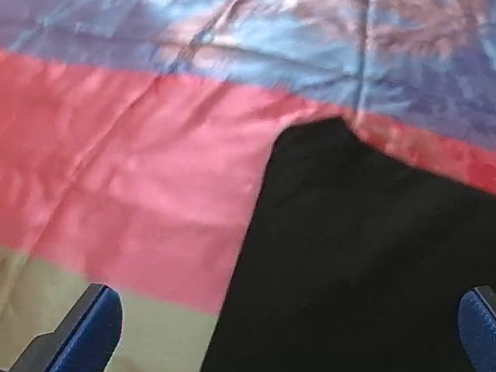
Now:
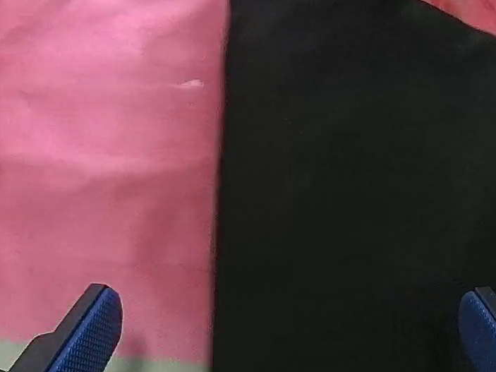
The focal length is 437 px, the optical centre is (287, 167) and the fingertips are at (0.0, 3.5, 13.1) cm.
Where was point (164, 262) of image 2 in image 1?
[215, 267]
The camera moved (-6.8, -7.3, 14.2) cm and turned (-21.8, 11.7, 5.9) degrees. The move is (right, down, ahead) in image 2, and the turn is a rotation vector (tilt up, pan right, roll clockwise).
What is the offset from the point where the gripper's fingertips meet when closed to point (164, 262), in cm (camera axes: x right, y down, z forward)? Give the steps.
Match in image 1: (215, 267)
Lens distortion: small
With the camera's turn undone = (215, 267) rotated by (21.8, -11.7, -5.9) degrees = (123, 111)
Shift in y = 111 - 262 = -151 px
Pixels from centre = 111 - 167 = -56 px
Depth = (focal length * move down - pixels from centre * move ahead) / shift = (437 * (-7.3) - (-56) * 14.2) / (-151) = (-3190.1 - (-795.2)) / (-151) = -2394.9 / (-151) = 15.9 cm
Right of the camera: about -4.7 cm
Down from the camera: about 3.6 cm
From the fingertips = (right, down, depth) - fingertips = (-4.7, 3.6, 15.9) - (0.0, 3.5, 13.1) = (-4.7, 0.1, 2.8) cm
Between the fingers? no
